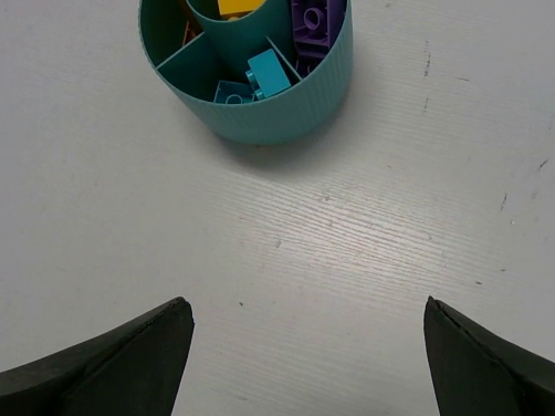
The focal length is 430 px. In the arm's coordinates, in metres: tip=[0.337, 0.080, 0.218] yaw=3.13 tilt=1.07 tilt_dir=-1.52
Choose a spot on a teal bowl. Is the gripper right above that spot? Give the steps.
Teal bowl: at (190, 69)
Going straight down, the gripper lands at: (348, 327)
Offset right in the image ~ -0.108 m
Offset up in the image ~ 0.184 m
Image right, in the arm's axes = (cos(yaw), sin(yaw)) = (cos(3.13), sin(3.13)) = (-1.000, 0.012)
Image up, in the arm's axes = (-sin(yaw), cos(yaw)) = (-0.012, -1.000)
Move = offset right * image right + offset up * image up = -0.108 * (-1.000, 0.012) + 0.184 * (-0.012, -1.000) = (0.106, -0.185) m
Target = tip + move = (0.337, 0.080) + (0.106, -0.185) = (0.443, -0.105) m
Length of the move = sqrt(0.106**2 + (-0.185)**2) = 0.213 m
Lined up (within 0.02 m)? 0.213 >= 0.02, so no
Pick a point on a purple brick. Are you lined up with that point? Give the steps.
Purple brick: at (318, 8)
Going straight down, the gripper lands at: (348, 327)
Offset right in the image ~ -0.011 m
Offset up in the image ~ 0.212 m
Image right, in the arm's axes = (cos(yaw), sin(yaw)) = (cos(3.13), sin(3.13)) = (-1.000, 0.012)
Image up, in the arm's axes = (-sin(yaw), cos(yaw)) = (-0.012, -1.000)
Move = offset right * image right + offset up * image up = -0.011 * (-1.000, 0.012) + 0.212 * (-0.012, -1.000) = (0.008, -0.212) m
Target = tip + move = (0.337, 0.080) + (0.008, -0.212) = (0.345, -0.132) m
Length of the move = sqrt(0.008**2 + (-0.212)**2) = 0.212 m
Lined up (within 0.02 m)? 0.212 >= 0.02, so no
